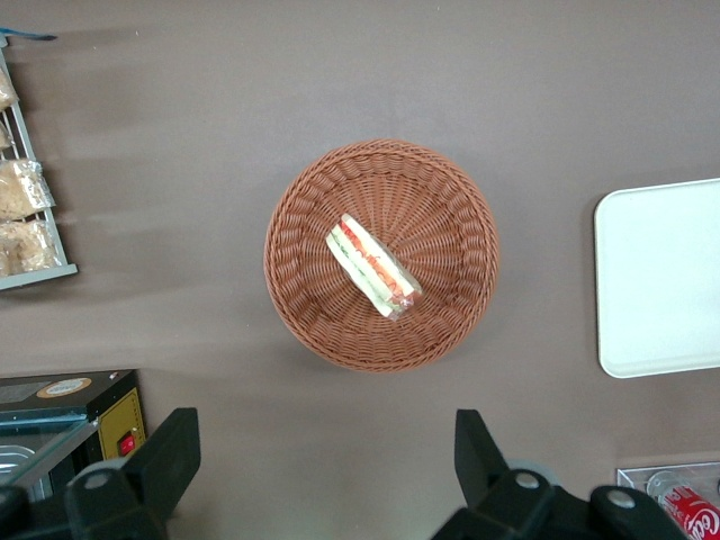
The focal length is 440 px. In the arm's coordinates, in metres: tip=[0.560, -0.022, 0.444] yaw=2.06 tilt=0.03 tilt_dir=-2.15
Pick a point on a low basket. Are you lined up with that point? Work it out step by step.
Low basket: at (296, 303)
Spot straight below the gripper: (355, 279)
Gap right in the image ≈ -0.081 m
Gap up in the image ≈ -0.041 m
Image right, in the arm's axes = (cos(yaw), sin(yaw)) = (cos(2.06), sin(2.06)) = (-0.470, 0.883)
Image up, in the arm's axes = (-sin(yaw), cos(yaw)) = (-0.883, -0.470)
Move = gap right × image right + gap up × image up = -0.081 × (-0.470, 0.883) + (-0.041) × (-0.883, -0.470) = (0.074, -0.052) m
Goal = tip + move = (0.560, -0.022) + (0.074, -0.052) = (0.634, -0.074) m
Distance to move = √(0.074² + (-0.052)²) = 0.090 m
Lined up (within 0.02 m)? 0.090 ≥ 0.02, so no
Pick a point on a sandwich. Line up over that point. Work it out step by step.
Sandwich: at (374, 267)
Spot straight below the gripper: (355, 279)
Gap right in the image ≈ 0.021 m
Gap up in the image ≈ 0.015 m
Image right, in the arm's axes = (cos(yaw), sin(yaw)) = (cos(2.06), sin(2.06)) = (-0.470, 0.883)
Image up, in the arm's axes = (-sin(yaw), cos(yaw)) = (-0.883, -0.470)
Move = gap right × image right + gap up × image up = 0.021 × (-0.470, 0.883) + 0.015 × (-0.883, -0.470) = (-0.023, 0.011) m
Goal = tip + move = (0.560, -0.022) + (-0.023, 0.011) = (0.537, -0.011) m
Distance to move = √((-0.023)² + 0.011²) = 0.025 m
Lined up to begin with (within 0.02 m)? 0.025 ≥ 0.02, so no
